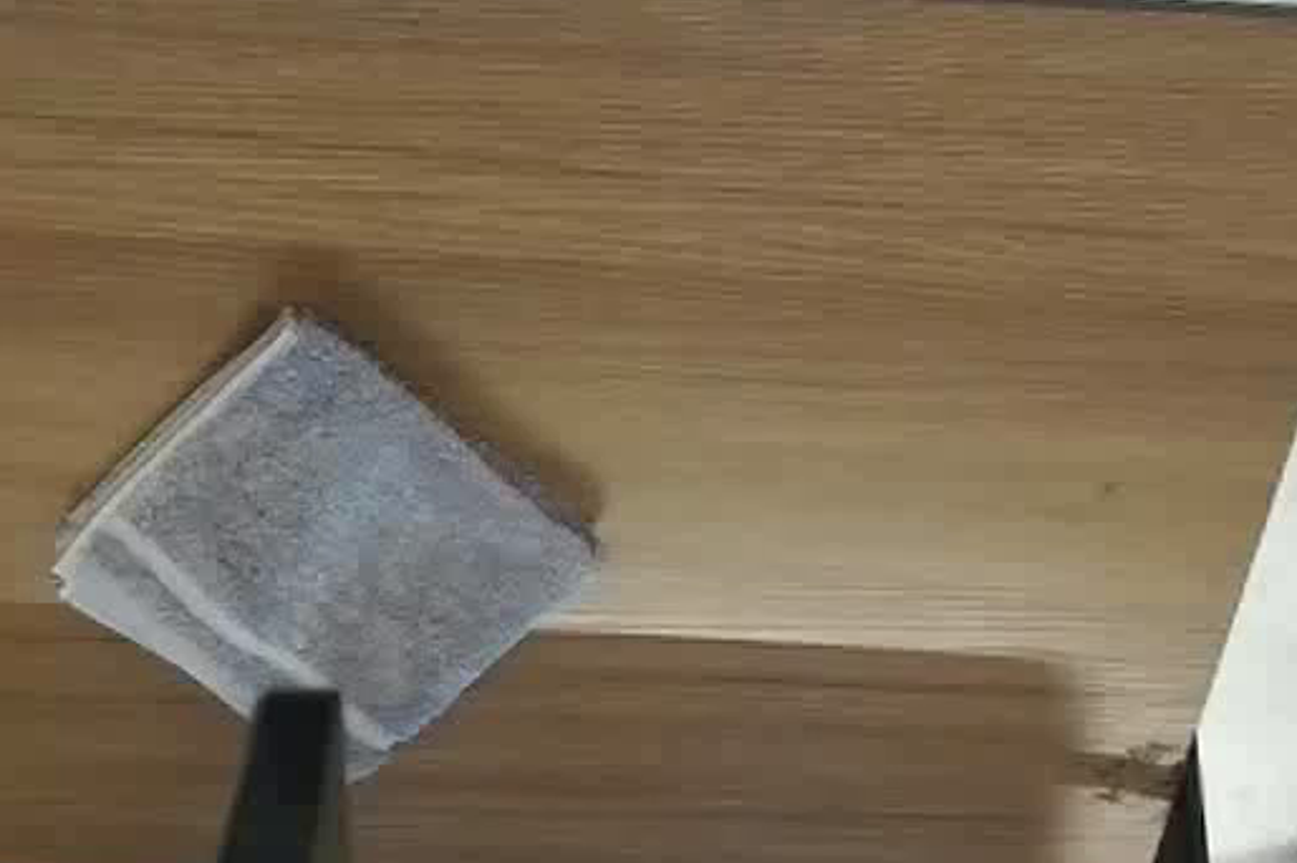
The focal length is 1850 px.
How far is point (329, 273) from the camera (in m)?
0.703
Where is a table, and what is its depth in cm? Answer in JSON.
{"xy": [821, 263], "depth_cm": 69.3}
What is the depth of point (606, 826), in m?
0.847
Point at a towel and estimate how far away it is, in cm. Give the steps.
Pixel: (352, 518)
Edges: (154, 425), (488, 669)
Size in pixels = sqrt((488 - 154)**2 + (669 - 425)**2) = 414 px
Actual size ~ 16.6 cm
Distance = focal length * actual size / size in pixels = 1850 * 16.6 / 414 = 74.2 cm
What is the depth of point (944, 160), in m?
0.669
